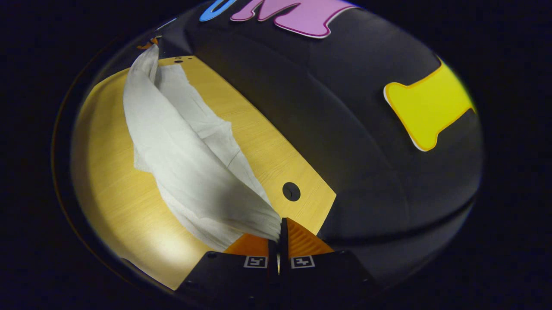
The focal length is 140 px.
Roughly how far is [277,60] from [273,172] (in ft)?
1.11

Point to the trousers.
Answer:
(185, 159)

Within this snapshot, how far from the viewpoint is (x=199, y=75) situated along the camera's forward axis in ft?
1.36

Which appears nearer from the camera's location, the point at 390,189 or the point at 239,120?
the point at 390,189

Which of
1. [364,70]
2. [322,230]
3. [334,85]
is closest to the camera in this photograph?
[364,70]

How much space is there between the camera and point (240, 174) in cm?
29.2

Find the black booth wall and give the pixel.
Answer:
(345, 107)

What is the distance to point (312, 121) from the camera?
33.7cm

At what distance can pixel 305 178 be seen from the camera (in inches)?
15.61

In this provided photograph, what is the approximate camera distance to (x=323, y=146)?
362mm

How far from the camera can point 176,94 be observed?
1.004 feet

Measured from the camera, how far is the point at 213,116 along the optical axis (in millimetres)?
339

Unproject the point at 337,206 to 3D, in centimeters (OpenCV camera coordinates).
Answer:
(21.0, 19.1, 42.6)

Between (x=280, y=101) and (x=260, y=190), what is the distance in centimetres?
27.8

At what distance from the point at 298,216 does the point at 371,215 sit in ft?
0.81

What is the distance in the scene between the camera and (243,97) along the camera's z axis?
46.6 cm

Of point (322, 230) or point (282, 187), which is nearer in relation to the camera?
point (282, 187)

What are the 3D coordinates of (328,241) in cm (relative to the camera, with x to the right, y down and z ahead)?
(20.0, 36.6, 41.6)

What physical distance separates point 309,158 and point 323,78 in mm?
268
